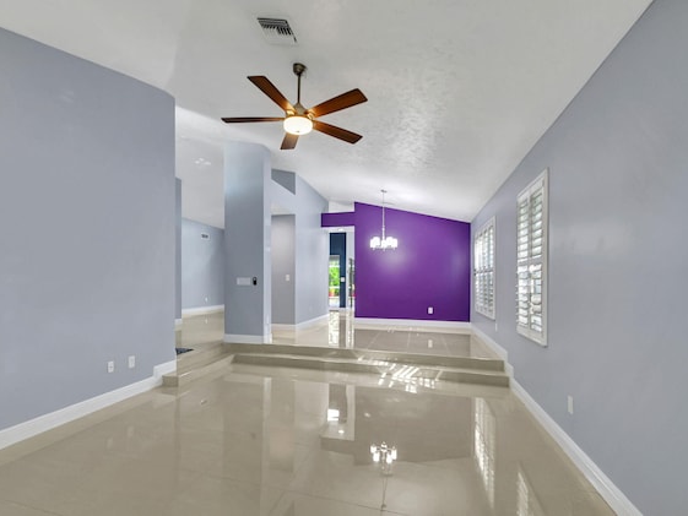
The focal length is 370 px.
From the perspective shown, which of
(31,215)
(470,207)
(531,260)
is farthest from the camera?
(470,207)

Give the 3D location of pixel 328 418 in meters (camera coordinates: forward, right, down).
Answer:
(3.71, -0.17, 1.63)

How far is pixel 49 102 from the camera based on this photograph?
3.35m

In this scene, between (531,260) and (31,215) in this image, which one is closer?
(31,215)

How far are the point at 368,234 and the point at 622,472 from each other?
294 inches

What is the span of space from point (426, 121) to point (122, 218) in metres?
3.57

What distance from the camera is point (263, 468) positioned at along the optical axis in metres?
2.69

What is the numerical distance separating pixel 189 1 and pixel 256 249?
399 centimetres

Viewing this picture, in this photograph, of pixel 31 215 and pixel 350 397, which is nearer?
pixel 31 215

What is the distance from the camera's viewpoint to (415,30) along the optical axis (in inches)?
100.0

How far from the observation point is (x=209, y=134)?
19.7 feet

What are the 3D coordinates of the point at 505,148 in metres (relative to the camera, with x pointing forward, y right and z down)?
(4.22, 1.82, -1.23)

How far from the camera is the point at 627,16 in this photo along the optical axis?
6.78 ft

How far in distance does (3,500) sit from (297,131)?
3459 mm

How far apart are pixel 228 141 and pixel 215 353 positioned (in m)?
3.67

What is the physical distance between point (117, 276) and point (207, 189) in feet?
16.9

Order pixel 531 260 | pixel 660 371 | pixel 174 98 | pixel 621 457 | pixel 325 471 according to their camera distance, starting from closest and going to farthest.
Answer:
1. pixel 660 371
2. pixel 621 457
3. pixel 325 471
4. pixel 531 260
5. pixel 174 98

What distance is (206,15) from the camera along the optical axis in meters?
2.96

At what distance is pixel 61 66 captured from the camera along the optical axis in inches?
136

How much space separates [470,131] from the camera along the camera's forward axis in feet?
12.8

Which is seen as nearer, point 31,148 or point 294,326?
point 31,148

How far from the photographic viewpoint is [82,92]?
3.66 meters

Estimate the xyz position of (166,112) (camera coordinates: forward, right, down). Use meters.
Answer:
(4.72, -2.35, -1.92)
